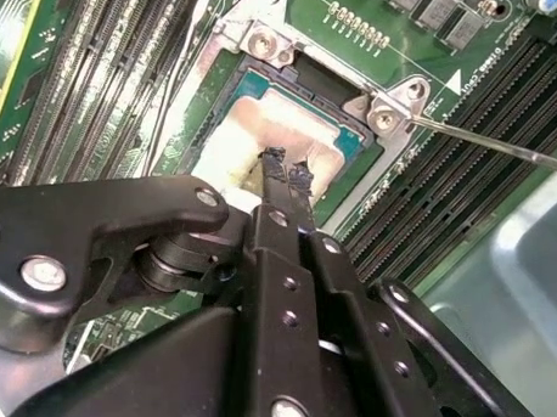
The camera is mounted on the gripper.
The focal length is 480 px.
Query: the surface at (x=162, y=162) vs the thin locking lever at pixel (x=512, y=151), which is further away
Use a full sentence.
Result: Given the surface at (x=162, y=162) and the thin locking lever at pixel (x=512, y=151), the farther one from the lens is the surface at (x=162, y=162).
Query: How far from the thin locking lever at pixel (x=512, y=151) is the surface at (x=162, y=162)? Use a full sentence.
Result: A string stretched from the surface at (x=162, y=162) to the thin locking lever at pixel (x=512, y=151) would measure 10.7 cm.
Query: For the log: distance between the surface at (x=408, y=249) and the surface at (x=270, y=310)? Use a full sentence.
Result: Taking depth into account, the surface at (x=408, y=249) and the surface at (x=270, y=310) are 12.3 cm apart.
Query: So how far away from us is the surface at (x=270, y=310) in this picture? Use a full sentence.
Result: Seen from the camera, the surface at (x=270, y=310) lies at a depth of 8.0 cm.
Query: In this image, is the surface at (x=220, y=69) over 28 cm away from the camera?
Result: no
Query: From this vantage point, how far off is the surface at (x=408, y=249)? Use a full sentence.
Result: Seen from the camera, the surface at (x=408, y=249) lies at a depth of 19.2 cm.
